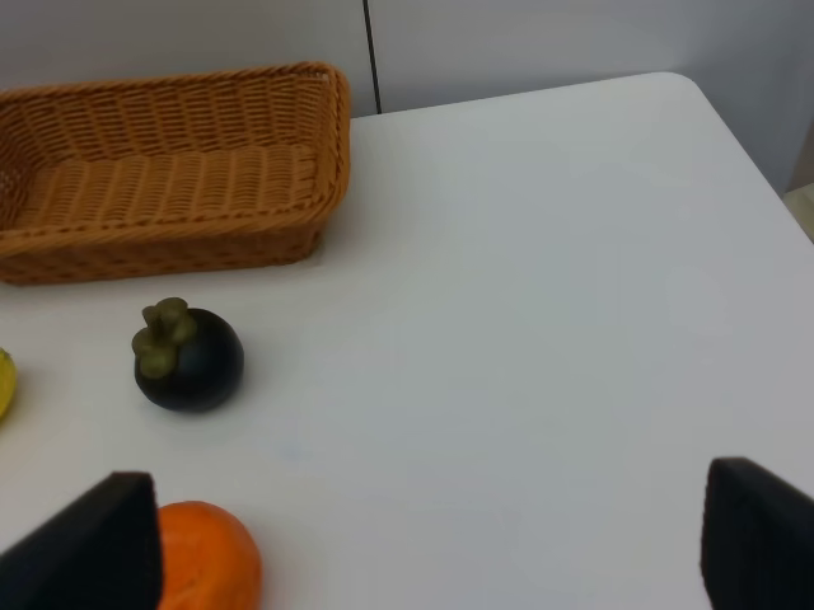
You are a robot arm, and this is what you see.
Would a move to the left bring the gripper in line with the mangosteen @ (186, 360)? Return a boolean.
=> true
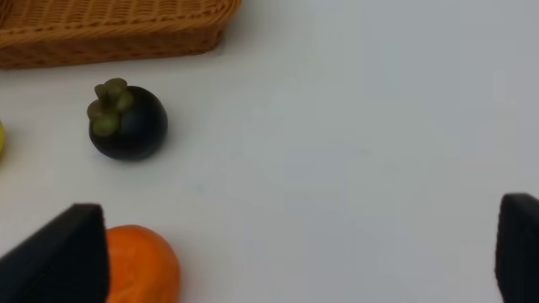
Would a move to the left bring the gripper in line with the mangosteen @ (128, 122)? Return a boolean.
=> true
